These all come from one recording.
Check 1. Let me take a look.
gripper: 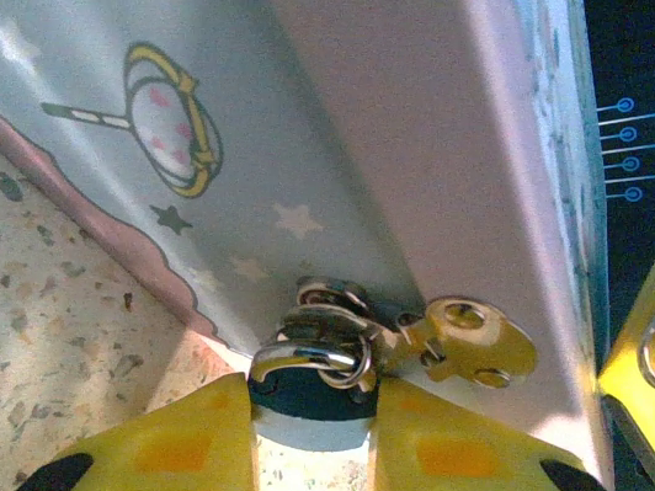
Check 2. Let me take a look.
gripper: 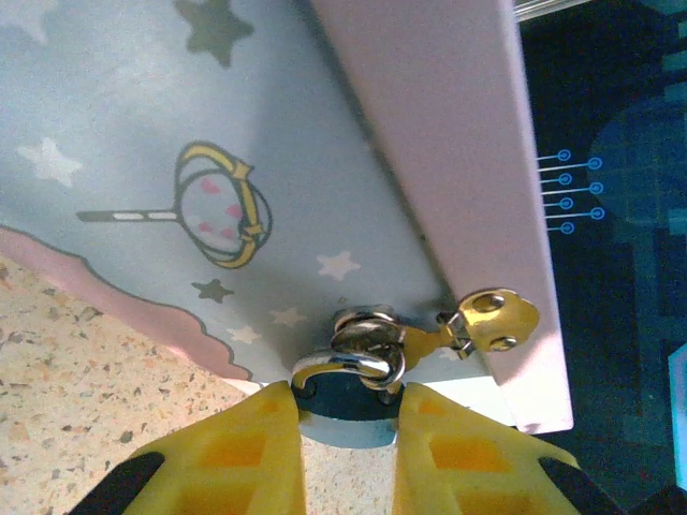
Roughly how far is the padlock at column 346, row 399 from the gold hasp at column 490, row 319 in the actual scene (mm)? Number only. 31
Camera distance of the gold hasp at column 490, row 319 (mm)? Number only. 72
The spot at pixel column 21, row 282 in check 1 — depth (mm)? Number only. 74
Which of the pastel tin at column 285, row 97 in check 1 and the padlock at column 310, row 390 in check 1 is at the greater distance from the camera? padlock
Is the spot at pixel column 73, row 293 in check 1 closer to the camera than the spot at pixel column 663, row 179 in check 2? Yep.
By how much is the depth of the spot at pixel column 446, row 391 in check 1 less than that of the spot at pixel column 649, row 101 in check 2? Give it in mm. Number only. 483
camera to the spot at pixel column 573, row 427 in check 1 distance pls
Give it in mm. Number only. 81
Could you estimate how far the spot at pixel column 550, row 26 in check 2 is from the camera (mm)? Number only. 644
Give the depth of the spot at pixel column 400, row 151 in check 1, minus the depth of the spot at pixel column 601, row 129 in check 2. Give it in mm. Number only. -548
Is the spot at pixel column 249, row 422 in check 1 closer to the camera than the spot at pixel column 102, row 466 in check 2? Yep.
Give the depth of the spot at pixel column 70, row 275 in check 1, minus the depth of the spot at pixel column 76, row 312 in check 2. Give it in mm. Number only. -24
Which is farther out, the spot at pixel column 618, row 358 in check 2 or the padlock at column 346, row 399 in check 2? spot at pixel column 618, row 358 in check 2
